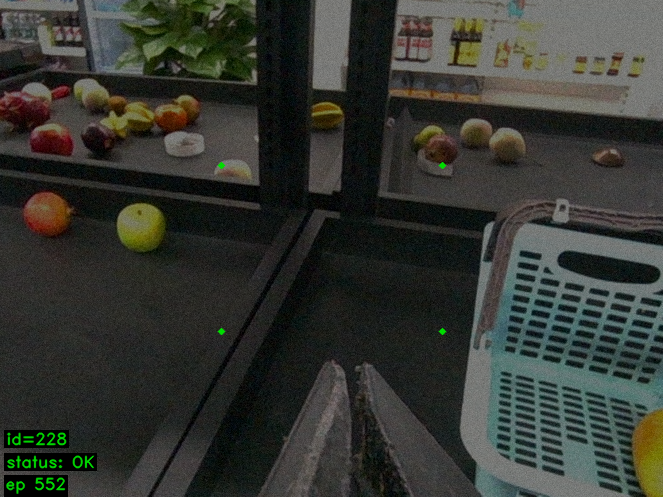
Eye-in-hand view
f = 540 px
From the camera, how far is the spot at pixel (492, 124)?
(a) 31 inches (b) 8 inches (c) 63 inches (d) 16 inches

(c)

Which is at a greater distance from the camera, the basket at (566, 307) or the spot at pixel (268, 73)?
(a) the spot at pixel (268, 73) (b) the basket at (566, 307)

(a)

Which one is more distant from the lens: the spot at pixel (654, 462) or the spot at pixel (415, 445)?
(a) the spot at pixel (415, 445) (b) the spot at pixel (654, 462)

(b)

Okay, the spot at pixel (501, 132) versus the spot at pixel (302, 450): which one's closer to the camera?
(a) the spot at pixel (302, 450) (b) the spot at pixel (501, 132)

(a)

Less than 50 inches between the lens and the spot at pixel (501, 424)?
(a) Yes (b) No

(a)

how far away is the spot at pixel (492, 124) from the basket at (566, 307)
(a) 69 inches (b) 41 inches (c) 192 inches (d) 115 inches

(b)

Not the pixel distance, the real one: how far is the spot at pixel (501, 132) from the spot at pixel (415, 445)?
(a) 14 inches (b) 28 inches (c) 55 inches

(c)

